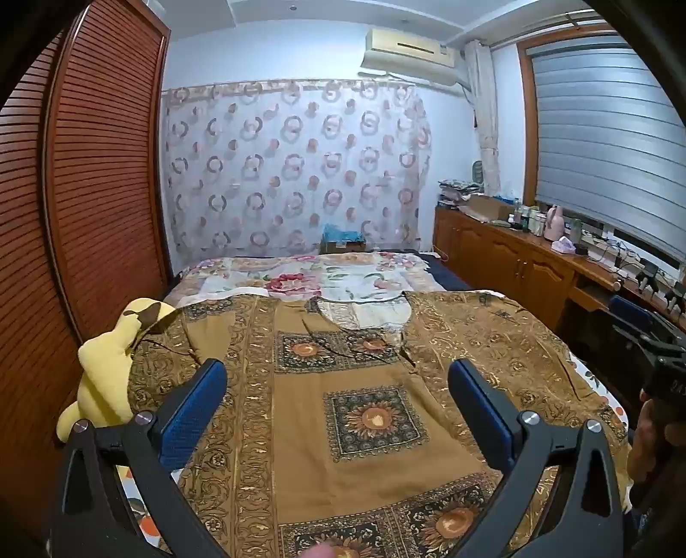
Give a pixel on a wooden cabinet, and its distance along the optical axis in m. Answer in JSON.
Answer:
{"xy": [515, 258], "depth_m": 1.354}

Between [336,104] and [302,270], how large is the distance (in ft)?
4.699

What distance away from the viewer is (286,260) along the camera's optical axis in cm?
146.8

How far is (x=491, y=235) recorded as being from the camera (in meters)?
1.559

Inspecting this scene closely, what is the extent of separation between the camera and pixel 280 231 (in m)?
2.115

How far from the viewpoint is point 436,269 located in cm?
139.9

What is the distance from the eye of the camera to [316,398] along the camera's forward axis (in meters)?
0.296

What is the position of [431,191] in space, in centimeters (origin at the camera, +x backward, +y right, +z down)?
(-214.7, 85.5, -87.3)

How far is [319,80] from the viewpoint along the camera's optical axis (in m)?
1.618

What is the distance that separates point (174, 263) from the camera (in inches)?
81.02

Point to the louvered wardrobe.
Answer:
(86, 193)

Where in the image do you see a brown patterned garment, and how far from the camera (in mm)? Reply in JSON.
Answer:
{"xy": [369, 386], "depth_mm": 314}

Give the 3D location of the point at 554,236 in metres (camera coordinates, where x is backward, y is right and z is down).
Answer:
(-1.219, 1.383, -0.335)

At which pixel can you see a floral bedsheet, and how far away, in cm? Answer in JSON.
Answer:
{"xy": [335, 275], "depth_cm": 129.6}

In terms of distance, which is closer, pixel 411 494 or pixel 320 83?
pixel 411 494

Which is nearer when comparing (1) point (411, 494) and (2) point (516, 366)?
(1) point (411, 494)

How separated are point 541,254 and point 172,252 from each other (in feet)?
8.997

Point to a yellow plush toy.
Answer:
[107, 369]

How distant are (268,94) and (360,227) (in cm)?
136.6

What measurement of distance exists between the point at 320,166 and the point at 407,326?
1854 mm

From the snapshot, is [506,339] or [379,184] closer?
[506,339]

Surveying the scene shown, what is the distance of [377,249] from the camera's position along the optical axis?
88.78 inches
